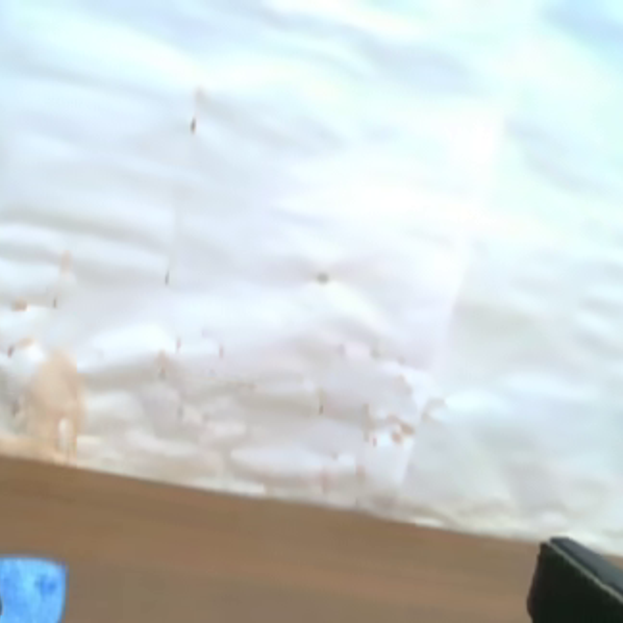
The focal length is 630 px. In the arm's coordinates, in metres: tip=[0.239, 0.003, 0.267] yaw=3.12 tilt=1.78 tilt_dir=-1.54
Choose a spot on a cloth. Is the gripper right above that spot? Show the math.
Cloth: at (22, 591)
Going straight down, the gripper lands: below the image
Offset right in the image ≈ -0.129 m
Offset up in the image ≈ 0.300 m
Image right, in the arm's axes = (cos(yaw), sin(yaw)) = (cos(3.12), sin(3.12)) = (-1.000, 0.022)
Image up, in the arm's axes = (-sin(yaw), cos(yaw)) = (-0.022, -1.000)
Move = offset right × image right + offset up × image up = -0.129 × (-1.000, 0.022) + 0.300 × (-0.022, -1.000) = (0.122, -0.303) m
Goal = tip + move = (0.239, 0.003) + (0.122, -0.303) = (0.361, -0.300) m
Distance to move = √(0.122² + (-0.303)²) = 0.327 m
Lined up (within 0.02 m)? 0.327 ≥ 0.02, so no
